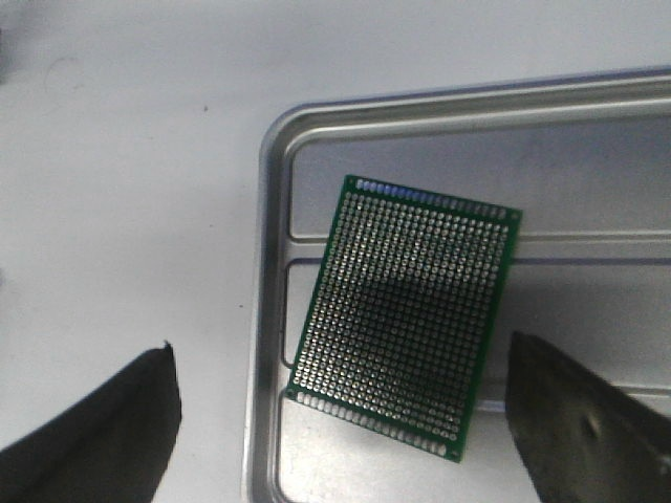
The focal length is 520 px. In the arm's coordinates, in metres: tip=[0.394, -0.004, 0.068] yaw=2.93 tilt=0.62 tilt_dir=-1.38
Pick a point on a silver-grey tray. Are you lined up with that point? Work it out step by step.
Silver-grey tray: pixel (266, 313)
Where the gripper would land if lowered vertically: (390, 370)
Offset right in the picture: about -0.044 m
Offset up in the picture: about 0.020 m
Picture right, in the arm's axes = (cos(yaw), sin(yaw)) = (cos(2.93), sin(2.93)) = (-0.978, 0.210)
Picture up, in the arm's axes = (-sin(yaw), cos(yaw)) = (-0.210, -0.978)
Move = offset right * picture right + offset up * picture up = -0.044 * (-0.978, 0.210) + 0.020 * (-0.210, -0.978) = (0.039, -0.029) m
New position = tip + move = (0.394, -0.004) + (0.039, -0.029) = (0.433, -0.033) m
Distance to move = sqrt(0.039^2 + (-0.029)^2) = 0.049 m
Lined up (within 0.02 m)? 0.049 >= 0.02, so no
